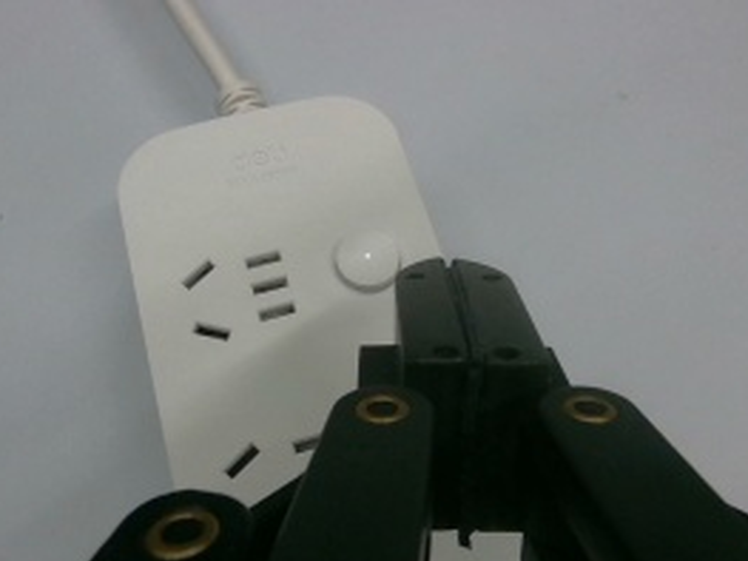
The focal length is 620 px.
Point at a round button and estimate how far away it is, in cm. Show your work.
Pixel: (368, 249)
Opposite edges: (334, 260), (399, 260)
Apparent span = 399 - 334 = 65 px
Real span ≈ 1.4 cm
Distance from the camera = focal length × real span / apparent span = 620 × 1.4 / 65 = 13.4 cm
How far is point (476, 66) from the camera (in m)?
0.20
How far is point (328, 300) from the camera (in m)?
0.13
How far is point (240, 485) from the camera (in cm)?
12.1
